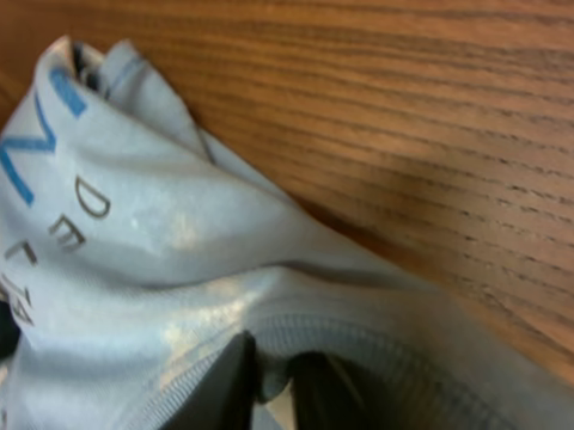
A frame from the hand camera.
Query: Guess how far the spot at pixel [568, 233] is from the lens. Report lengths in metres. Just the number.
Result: 0.125
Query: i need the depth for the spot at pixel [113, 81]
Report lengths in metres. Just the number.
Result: 0.164
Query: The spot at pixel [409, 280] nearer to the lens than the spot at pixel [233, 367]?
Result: No
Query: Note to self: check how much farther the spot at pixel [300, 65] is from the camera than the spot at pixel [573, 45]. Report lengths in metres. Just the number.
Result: 0.028
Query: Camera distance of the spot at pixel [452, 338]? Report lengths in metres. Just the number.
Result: 0.129
